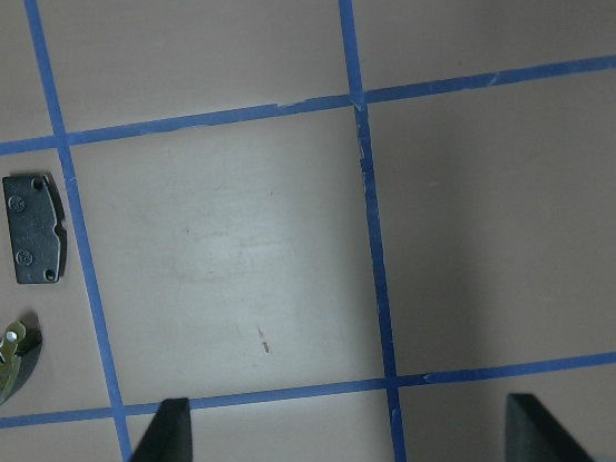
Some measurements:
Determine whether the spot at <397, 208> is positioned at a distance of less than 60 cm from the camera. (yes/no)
Yes
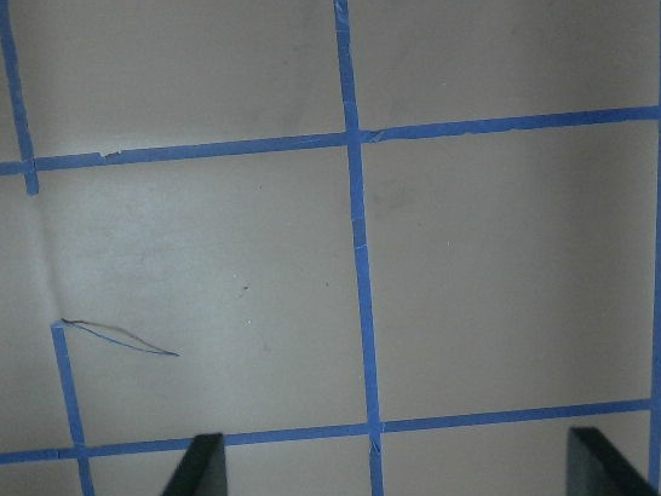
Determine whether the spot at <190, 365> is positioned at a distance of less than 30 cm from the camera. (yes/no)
No
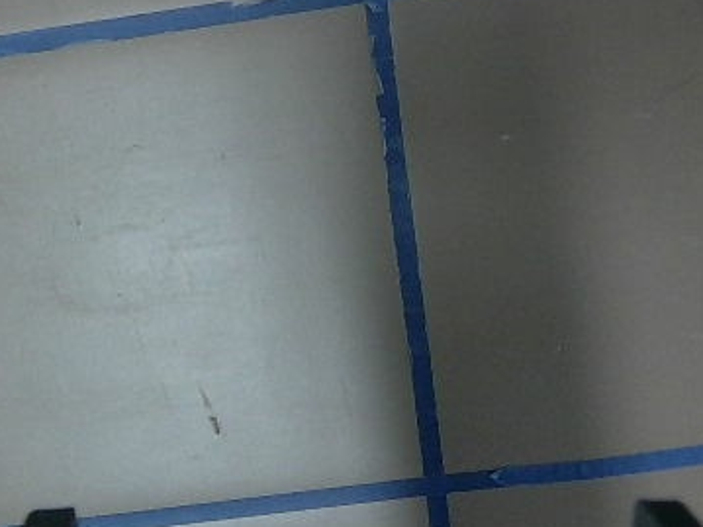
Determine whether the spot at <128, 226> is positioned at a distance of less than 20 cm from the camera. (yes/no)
No
